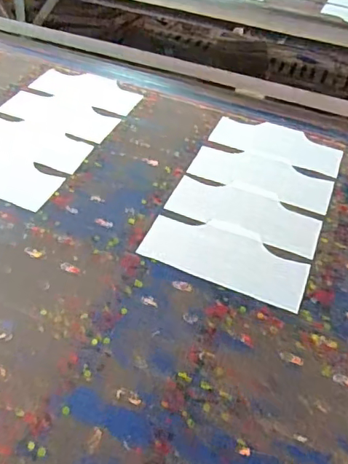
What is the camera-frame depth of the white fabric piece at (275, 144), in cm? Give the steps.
Opposite edges: (215, 126), (340, 163)
Real size parallel to the image plane: about 30.2 cm
Size in the image = sqrt((340 - 215)^2 + (163 - 126)^2) = 130 px
Focal length: about 490 px
Distance from the camera = focal length * real size / size in the image = 490 * 30.2 / 130 = 113.8 cm
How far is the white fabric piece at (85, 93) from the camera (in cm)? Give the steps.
Opposite edges: (38, 76), (136, 104)
Real size parallel to the image plane: about 26.8 cm
Size in the image = sqrt((136 - 38)^2 + (104 - 76)^2) = 102 px
Distance from the camera = focal length * real size / size in the image = 490 * 26.8 / 102 = 128.7 cm
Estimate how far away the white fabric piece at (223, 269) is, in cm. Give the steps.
Opposite edges: (149, 228), (305, 287)
Real size parallel to the image plane: about 29.5 cm
Size in the image = sqrt((305 - 149)^2 + (287 - 228)^2) = 167 px
Distance from the camera = focal length * real size / size in the image = 490 * 29.5 / 167 = 86.6 cm
